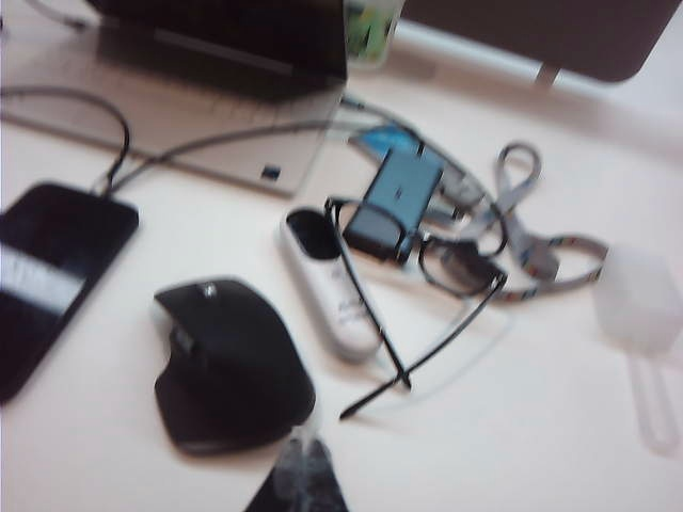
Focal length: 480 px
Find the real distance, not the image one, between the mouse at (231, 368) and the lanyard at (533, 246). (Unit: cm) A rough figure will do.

27 centimetres

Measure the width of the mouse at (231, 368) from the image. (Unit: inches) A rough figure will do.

3 inches

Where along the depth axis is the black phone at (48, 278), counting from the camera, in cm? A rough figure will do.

31 centimetres

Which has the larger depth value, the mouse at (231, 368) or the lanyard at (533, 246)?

the lanyard

